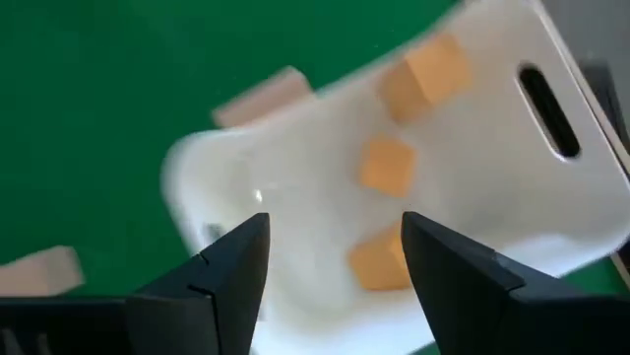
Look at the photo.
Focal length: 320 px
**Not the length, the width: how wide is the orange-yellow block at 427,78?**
Roughly 3.2 cm.

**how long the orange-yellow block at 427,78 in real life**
Estimated 5.5 cm.

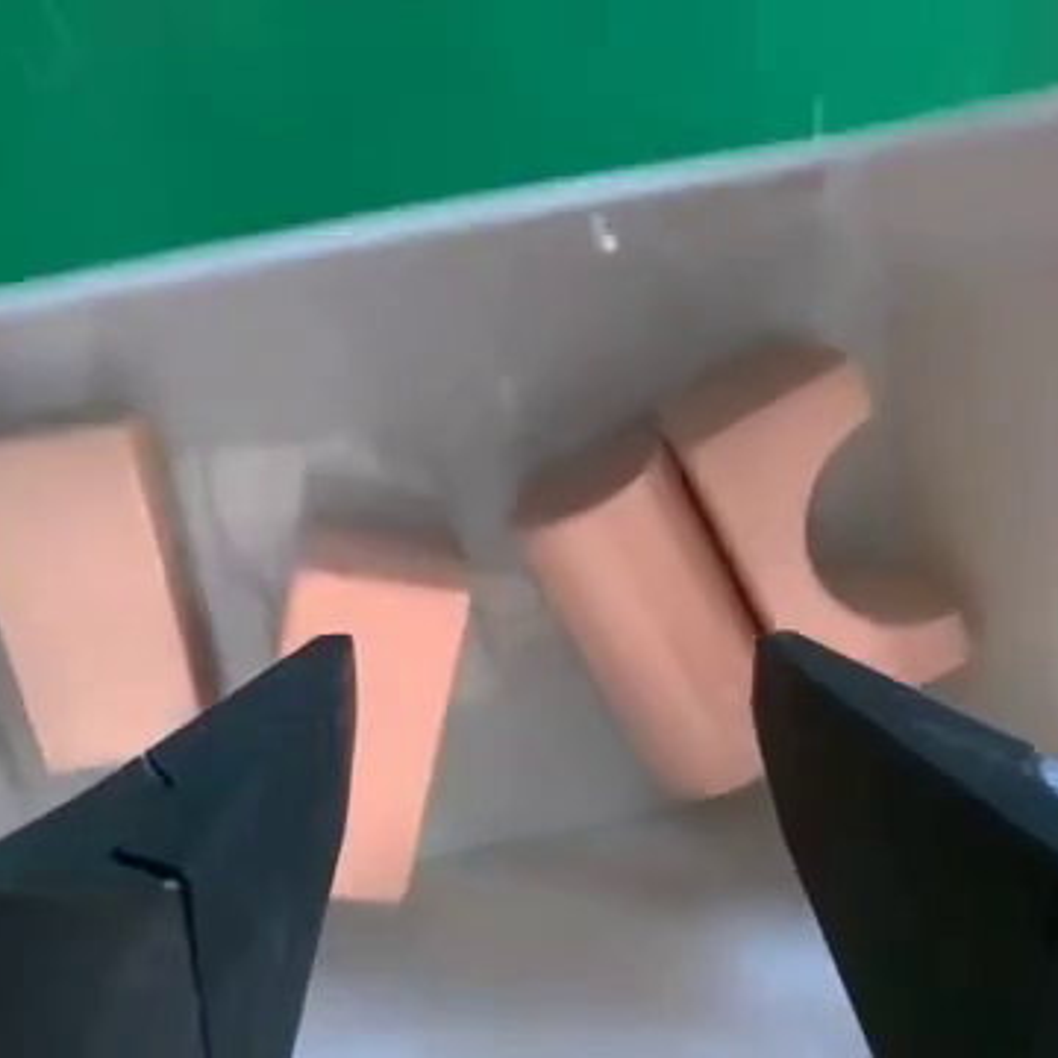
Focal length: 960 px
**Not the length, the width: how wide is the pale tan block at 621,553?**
Roughly 2.9 cm.

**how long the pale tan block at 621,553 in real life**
Estimated 7.1 cm.

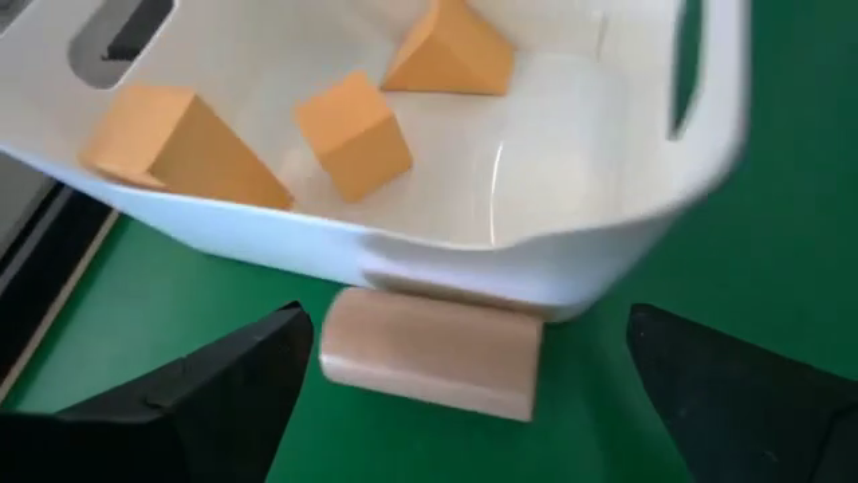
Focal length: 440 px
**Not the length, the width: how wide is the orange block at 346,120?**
Roughly 3.0 cm.

